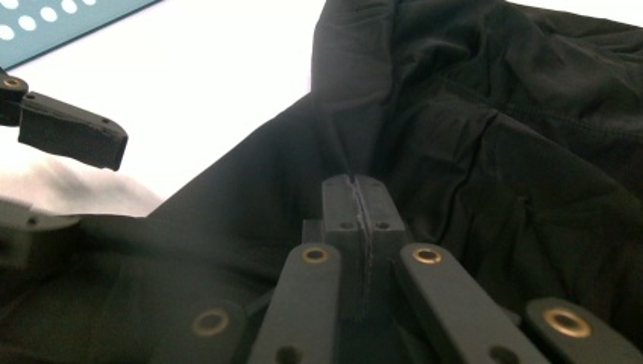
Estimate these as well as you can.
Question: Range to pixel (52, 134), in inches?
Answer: Depth: 5.5 inches.

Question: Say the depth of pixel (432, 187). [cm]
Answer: Estimated at 15.2 centimeters.

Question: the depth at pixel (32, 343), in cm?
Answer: 10.6 centimeters, roughly.

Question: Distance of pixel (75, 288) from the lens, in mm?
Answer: Looks like 124 millimeters.

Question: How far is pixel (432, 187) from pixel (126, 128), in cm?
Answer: 18.0 centimeters or so.

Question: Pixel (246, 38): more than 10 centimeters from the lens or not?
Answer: yes

